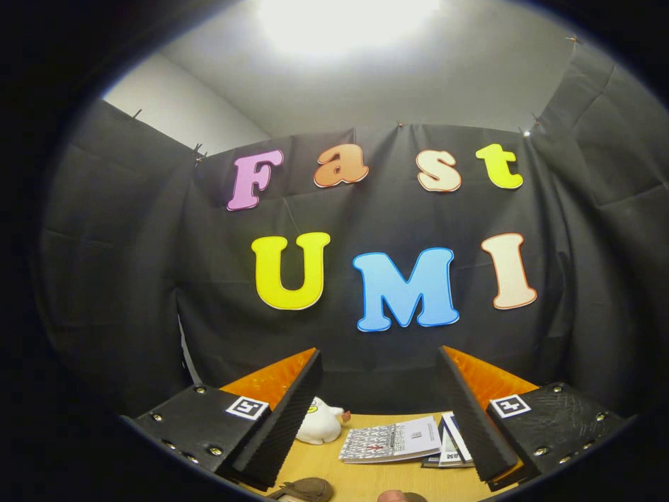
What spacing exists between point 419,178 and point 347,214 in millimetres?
347

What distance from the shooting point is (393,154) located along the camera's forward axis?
3.059 ft

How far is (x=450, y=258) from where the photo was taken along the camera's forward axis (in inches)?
29.00

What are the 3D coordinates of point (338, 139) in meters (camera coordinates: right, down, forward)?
(-0.005, -0.636, 1.037)

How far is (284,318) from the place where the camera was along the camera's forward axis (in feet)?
2.753

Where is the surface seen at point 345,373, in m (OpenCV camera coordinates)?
(0.017, 0.500, 0.727)

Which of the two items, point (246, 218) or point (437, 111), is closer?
point (246, 218)

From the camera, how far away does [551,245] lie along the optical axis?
60.6 centimetres

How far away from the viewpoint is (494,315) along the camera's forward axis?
2.078 feet

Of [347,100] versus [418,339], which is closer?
[418,339]

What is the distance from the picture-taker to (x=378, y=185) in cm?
90.1

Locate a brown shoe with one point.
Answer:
(306, 490)

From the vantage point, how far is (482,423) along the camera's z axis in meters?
0.049

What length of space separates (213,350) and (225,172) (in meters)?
1.034

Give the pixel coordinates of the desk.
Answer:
[374, 481]

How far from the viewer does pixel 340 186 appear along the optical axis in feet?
3.099

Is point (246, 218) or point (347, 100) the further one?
point (347, 100)

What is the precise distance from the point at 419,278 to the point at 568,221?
2.228ft

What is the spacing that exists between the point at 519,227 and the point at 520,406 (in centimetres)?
92.8

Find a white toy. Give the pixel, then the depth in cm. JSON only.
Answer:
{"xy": [321, 422], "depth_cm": 43.8}
